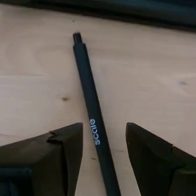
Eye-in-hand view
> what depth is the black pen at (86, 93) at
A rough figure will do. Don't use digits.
One hundred twenty-six millimetres.
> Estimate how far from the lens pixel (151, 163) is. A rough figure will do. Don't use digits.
Seventy-five millimetres.
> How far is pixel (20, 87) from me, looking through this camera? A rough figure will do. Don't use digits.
One hundred twenty-two millimetres.
